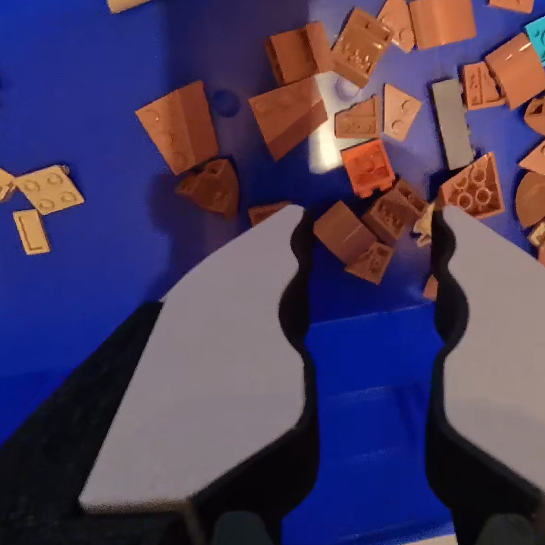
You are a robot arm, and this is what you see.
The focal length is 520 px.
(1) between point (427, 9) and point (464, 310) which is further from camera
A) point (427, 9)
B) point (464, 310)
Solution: A) point (427, 9)
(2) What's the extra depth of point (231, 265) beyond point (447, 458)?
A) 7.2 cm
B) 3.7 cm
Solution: B) 3.7 cm
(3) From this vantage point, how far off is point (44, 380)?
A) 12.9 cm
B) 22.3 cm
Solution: B) 22.3 cm
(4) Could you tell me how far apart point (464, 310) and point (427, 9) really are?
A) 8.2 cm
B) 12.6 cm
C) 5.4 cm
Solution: B) 12.6 cm
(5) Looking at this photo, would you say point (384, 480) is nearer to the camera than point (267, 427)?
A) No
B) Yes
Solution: A) No
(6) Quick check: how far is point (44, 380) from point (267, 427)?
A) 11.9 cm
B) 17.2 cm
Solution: B) 17.2 cm
